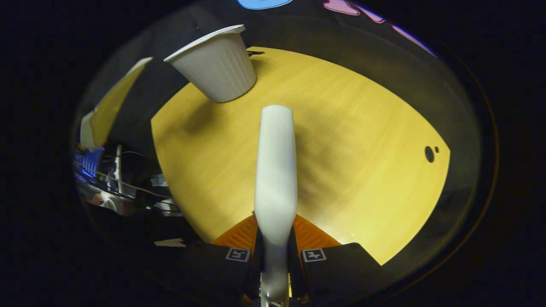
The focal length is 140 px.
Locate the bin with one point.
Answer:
[217,66]

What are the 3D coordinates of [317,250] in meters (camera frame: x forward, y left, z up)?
(0.063, -0.027, -0.067)

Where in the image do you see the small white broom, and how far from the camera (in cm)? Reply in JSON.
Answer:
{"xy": [275, 171], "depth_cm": 9.8}

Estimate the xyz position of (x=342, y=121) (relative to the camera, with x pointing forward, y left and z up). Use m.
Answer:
(0.235, -0.134, 0.078)

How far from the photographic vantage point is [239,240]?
82 millimetres

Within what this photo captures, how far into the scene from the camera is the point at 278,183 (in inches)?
3.74

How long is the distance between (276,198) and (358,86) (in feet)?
1.186

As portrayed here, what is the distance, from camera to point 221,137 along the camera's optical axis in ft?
0.923

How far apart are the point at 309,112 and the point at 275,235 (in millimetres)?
246

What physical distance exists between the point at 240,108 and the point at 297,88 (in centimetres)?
14.7

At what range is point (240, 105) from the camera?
0.990 feet

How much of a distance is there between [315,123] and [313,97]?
81mm

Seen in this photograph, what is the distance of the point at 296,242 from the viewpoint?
0.082m

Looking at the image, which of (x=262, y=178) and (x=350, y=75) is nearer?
(x=262, y=178)

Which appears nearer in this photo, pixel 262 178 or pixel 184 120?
pixel 262 178

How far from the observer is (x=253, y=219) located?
118 mm

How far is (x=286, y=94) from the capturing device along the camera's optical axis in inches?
11.15

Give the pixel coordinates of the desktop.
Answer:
(363, 171)

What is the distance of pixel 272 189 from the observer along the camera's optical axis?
94 millimetres
